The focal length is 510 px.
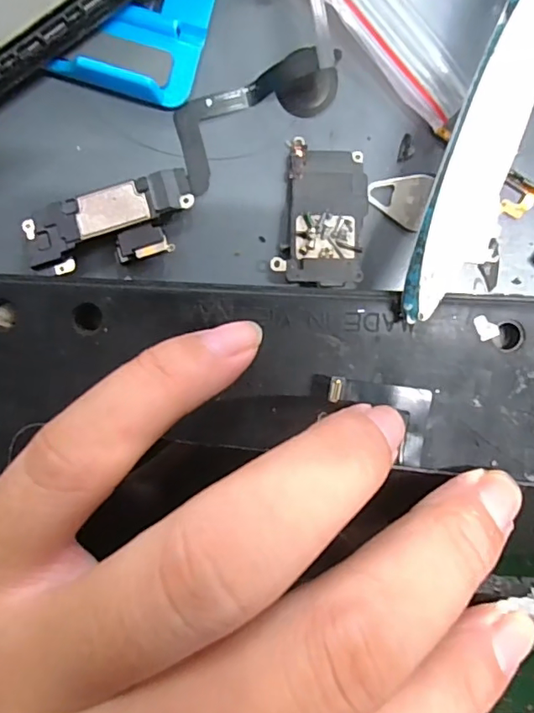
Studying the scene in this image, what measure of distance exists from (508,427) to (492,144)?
0.065 meters

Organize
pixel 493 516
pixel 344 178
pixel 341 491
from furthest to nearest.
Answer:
1. pixel 344 178
2. pixel 493 516
3. pixel 341 491

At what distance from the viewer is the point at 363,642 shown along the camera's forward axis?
0.262ft

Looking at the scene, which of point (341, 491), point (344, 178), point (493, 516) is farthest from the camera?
point (344, 178)

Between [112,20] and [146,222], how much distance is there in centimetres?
4.8

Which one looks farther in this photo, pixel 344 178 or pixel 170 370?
pixel 344 178

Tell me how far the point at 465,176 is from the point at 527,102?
2.1 cm

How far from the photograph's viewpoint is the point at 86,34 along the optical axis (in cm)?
12.0

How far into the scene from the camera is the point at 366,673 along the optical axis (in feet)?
0.258

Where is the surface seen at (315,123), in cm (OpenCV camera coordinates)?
(1.2, -6.0, 13.3)

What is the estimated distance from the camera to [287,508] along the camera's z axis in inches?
3.04

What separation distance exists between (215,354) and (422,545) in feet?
0.176

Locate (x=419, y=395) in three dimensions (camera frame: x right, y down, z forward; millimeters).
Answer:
(36, 9, 124)

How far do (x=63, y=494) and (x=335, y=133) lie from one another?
0.108 meters

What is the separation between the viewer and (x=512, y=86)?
11.5cm

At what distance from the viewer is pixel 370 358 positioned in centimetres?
12.3

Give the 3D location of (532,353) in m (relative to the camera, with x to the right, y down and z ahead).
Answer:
(0.063, -0.001, 0.125)

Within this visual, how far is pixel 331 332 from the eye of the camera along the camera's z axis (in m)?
0.122

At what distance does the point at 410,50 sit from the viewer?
0.130 metres

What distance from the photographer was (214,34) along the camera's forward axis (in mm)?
130

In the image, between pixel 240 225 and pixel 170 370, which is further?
pixel 240 225

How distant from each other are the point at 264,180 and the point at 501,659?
128 mm

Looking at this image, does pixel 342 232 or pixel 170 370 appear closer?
pixel 170 370
